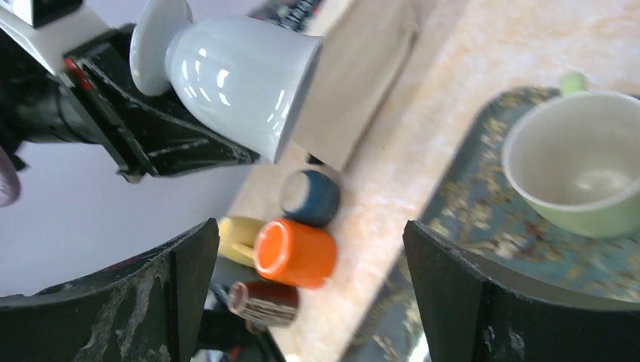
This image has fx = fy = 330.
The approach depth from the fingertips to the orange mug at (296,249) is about 0.13m.
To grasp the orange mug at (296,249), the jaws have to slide left.
